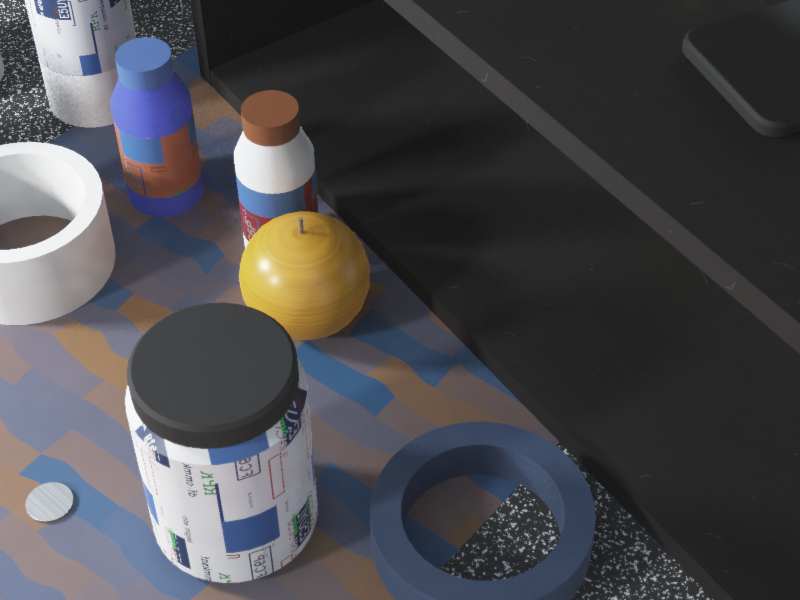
[INFO] the bottle near <273, 161> camera distance: 0.771 m
[INFO] the coin near <49, 502> observed depth: 0.718 m
[INFO] the surface at <415, 447> depth (from camera): 0.712 m
[INFO] the surface at <203, 95> z-depth: 0.931 m
[INFO] the surface at <69, 191> z-depth: 0.835 m
[INFO] the surface at <358, 255> z distance from camera: 0.764 m
